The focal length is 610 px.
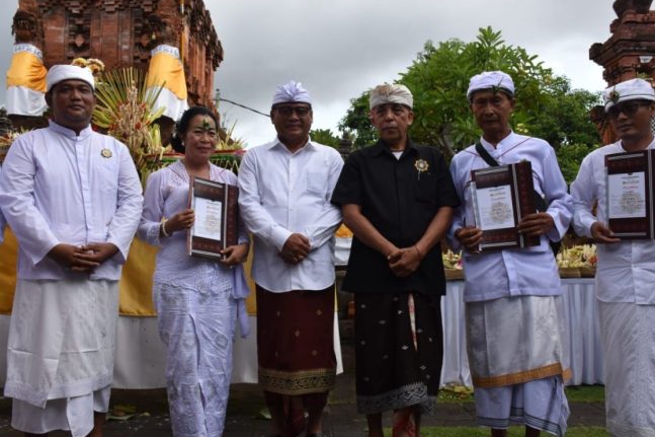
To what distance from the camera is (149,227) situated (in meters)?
3.46

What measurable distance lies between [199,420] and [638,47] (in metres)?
11.8

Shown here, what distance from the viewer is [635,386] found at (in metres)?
3.18

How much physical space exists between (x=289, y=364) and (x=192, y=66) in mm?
9922

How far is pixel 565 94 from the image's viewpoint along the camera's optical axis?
3528 cm

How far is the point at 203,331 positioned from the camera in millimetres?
3293

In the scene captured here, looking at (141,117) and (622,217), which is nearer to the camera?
(622,217)

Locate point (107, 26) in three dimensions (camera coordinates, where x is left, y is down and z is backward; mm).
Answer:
(3900, -3398, -10932)

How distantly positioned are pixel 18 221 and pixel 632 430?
327cm

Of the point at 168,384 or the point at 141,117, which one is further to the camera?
the point at 141,117

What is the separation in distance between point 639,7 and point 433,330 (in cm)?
1172

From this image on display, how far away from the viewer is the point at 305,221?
3375 mm

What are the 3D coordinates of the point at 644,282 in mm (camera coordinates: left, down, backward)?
(-1661, 334, -3199)

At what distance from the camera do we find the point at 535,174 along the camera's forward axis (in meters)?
3.33

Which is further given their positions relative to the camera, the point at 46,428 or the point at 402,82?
the point at 402,82

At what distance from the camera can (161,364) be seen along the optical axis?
4.32 m

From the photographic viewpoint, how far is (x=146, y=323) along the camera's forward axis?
437 cm

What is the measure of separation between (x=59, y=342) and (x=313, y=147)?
168 centimetres

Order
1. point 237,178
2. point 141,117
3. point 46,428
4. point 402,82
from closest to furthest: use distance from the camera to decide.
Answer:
1. point 46,428
2. point 237,178
3. point 141,117
4. point 402,82

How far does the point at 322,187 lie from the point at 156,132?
80.7 inches

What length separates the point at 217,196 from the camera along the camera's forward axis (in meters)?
3.41

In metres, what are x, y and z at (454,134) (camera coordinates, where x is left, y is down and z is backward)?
(-2.44, -1.62, -11.79)

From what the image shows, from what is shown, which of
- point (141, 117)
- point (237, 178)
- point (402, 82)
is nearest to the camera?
point (237, 178)
